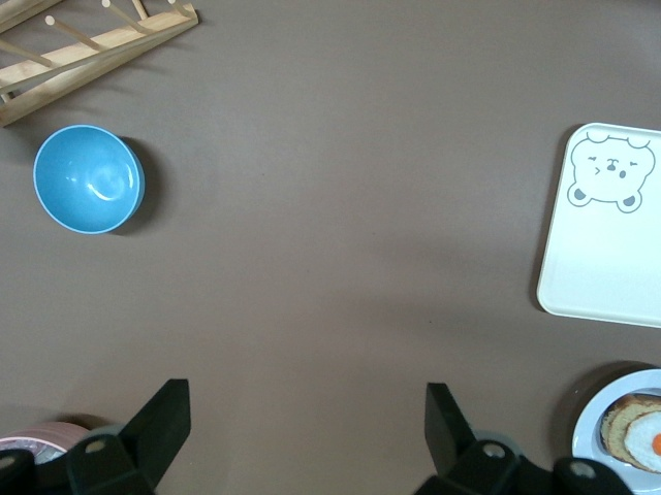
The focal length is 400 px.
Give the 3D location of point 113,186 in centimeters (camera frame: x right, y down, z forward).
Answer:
(-29.6, -8.9, 53.3)

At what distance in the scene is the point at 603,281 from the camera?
56.0cm

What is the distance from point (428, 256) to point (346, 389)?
0.227 metres

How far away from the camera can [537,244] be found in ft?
1.825

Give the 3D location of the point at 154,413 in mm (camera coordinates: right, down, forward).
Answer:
(-56, 51, 125)

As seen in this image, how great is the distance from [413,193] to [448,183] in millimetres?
50

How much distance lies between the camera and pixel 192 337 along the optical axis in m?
0.576

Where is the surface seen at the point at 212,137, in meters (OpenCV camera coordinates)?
(-0.164, -0.154, 0.537)

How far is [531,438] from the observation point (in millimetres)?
596

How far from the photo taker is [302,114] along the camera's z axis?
0.533 meters

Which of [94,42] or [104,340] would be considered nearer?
[94,42]

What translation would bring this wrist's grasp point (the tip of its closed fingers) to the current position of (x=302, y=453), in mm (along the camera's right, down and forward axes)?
(-37, 241, 436)

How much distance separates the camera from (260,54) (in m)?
0.522

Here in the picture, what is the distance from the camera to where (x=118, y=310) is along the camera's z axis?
1.872ft

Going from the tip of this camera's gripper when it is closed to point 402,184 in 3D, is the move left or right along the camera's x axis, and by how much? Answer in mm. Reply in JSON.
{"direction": "right", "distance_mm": 103}

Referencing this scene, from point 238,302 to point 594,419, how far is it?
0.531m

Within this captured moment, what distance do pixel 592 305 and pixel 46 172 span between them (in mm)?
752

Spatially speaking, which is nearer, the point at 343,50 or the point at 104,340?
the point at 343,50

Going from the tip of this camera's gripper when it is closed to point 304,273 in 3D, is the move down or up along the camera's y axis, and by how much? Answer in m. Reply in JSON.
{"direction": "up", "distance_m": 0.032}

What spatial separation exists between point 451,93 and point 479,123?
55mm

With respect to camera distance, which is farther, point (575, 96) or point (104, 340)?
point (104, 340)

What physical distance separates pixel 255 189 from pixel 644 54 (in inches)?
21.39

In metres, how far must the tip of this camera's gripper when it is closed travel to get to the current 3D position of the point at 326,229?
0.401

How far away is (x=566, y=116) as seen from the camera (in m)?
0.532

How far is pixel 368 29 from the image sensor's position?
518 millimetres
